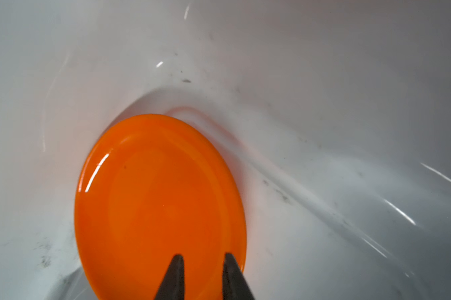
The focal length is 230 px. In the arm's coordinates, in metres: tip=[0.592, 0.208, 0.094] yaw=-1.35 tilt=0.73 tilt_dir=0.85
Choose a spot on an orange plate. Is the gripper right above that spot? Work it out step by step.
Orange plate: at (157, 206)
Going straight down, the gripper lands at: (232, 234)
Error right in the image ≈ -0.054 m
Error up in the image ≈ 0.010 m
Image right, in the arm's axes = (cos(yaw), sin(yaw)) = (cos(-1.35), sin(-1.35)) = (0.219, -0.976)
Image up, in the arm's axes = (-sin(yaw), cos(yaw)) = (0.976, 0.219)
Move = error right × image right + error up × image up = -0.054 × (0.219, -0.976) + 0.010 × (0.976, 0.219) = (-0.002, 0.055) m
Target = tip + move = (0.592, 0.208) + (-0.002, 0.055) = (0.590, 0.263) m
Length of the move = √((-0.002)² + 0.055²) = 0.055 m
Lined up (within 0.02 m)? 0.055 ≥ 0.02, so no
